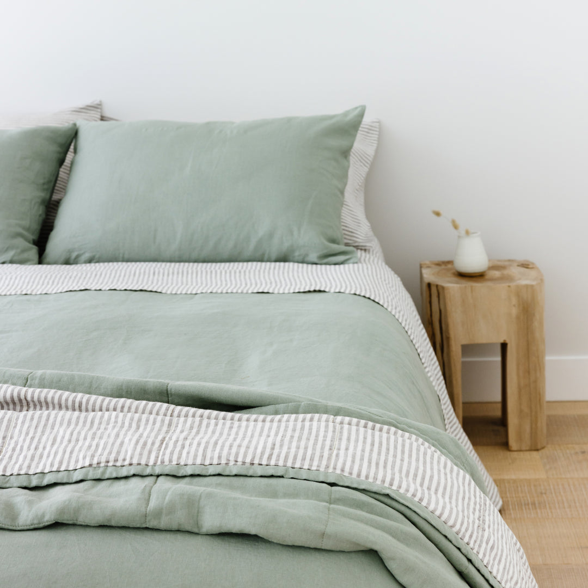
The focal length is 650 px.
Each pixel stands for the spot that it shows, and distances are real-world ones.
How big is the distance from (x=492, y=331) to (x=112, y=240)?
1086mm

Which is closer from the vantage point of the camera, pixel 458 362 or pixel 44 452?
pixel 44 452

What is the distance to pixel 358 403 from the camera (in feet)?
3.18

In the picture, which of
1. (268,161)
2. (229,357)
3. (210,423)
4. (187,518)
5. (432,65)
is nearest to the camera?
(187,518)

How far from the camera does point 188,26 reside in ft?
7.05

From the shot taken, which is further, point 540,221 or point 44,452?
point 540,221

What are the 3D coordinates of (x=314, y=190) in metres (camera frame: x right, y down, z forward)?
(0.05, -0.27, 1.74)

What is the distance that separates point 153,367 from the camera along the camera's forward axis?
1.10 metres

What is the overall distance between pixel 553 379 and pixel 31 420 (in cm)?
190

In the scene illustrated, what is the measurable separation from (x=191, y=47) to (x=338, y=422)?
5.63ft

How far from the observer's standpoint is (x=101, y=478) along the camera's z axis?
747 millimetres

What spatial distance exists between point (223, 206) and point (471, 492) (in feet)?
3.62

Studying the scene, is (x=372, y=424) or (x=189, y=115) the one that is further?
(x=189, y=115)

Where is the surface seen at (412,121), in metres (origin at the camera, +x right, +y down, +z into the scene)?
(0.39, -0.57, 2.14)

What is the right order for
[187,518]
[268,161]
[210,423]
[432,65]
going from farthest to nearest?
[432,65] > [268,161] > [210,423] > [187,518]

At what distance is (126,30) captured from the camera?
2184mm

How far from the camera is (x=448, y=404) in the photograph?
1.67 m

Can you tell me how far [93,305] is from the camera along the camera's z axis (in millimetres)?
1404

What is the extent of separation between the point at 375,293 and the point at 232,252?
0.43 meters

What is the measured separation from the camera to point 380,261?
184 centimetres

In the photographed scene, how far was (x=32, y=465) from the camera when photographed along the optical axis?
2.52 feet

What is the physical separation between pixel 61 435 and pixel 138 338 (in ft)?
1.45

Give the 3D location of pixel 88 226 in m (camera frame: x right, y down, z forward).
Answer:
(-0.55, -0.18, 1.76)
